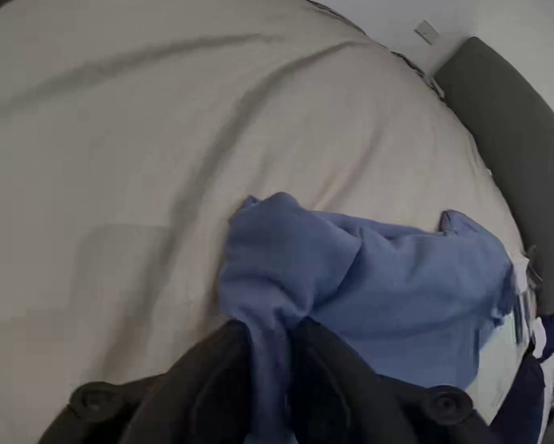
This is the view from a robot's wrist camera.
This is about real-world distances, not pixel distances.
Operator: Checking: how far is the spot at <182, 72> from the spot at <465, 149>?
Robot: 63.7 cm
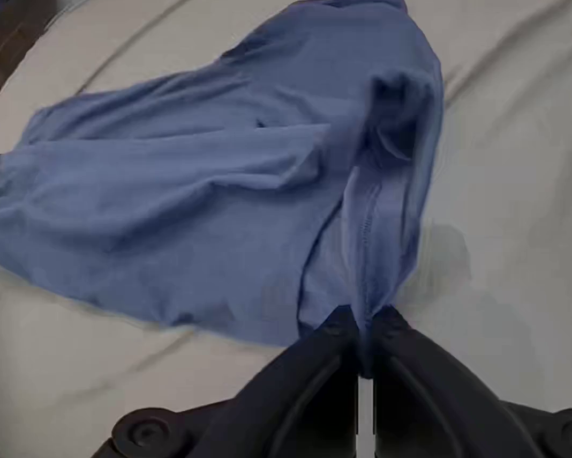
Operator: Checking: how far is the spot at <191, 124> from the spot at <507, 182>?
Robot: 27.7 cm
